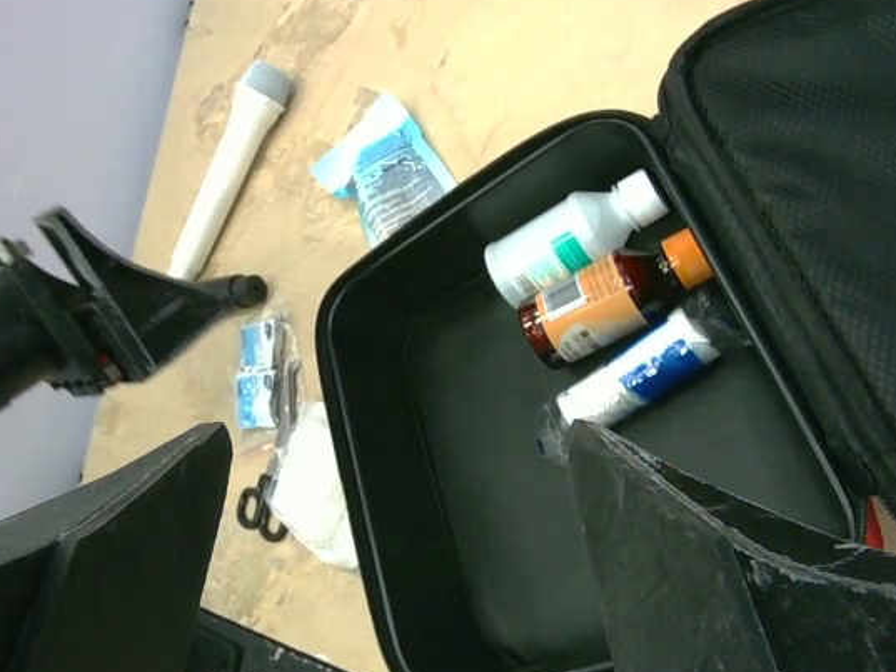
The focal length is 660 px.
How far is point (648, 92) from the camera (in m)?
0.401
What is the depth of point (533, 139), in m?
0.342
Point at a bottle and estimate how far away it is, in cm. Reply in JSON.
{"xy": [584, 227], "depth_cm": 35.4}
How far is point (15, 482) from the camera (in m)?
0.731
